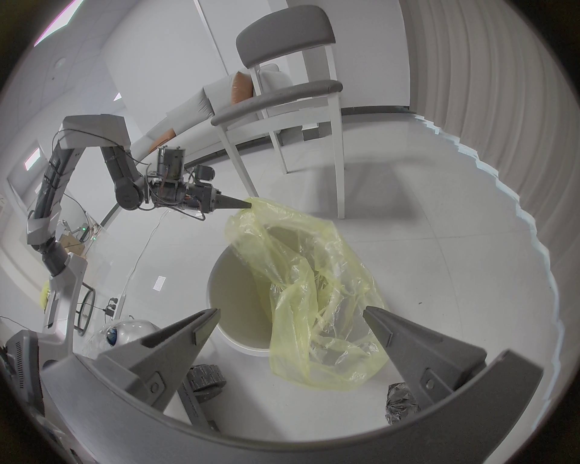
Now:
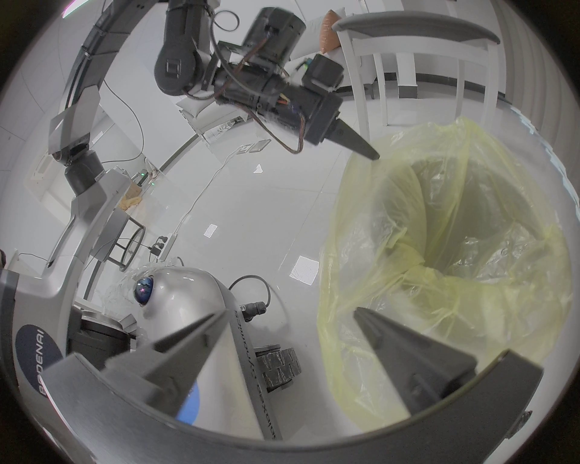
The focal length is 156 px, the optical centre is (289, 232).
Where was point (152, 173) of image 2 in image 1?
[93, 228]
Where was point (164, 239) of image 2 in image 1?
[115, 300]
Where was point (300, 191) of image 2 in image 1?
[216, 246]
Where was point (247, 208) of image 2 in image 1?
[179, 265]
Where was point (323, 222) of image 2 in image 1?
hidden
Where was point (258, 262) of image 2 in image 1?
[190, 309]
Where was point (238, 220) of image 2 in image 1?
[173, 277]
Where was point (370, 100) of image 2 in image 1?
[280, 147]
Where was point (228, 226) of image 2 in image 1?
[166, 282]
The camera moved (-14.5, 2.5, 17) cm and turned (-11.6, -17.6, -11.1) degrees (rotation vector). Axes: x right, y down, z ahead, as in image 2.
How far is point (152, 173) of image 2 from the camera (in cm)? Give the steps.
Same point in image 1: (93, 228)
Lens distortion: too large to triangulate
Depth ≈ 273.9 cm
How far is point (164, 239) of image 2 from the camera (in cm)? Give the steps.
Same point in image 1: (115, 300)
Lens distortion: too large to triangulate
Depth ≈ 73.4 cm
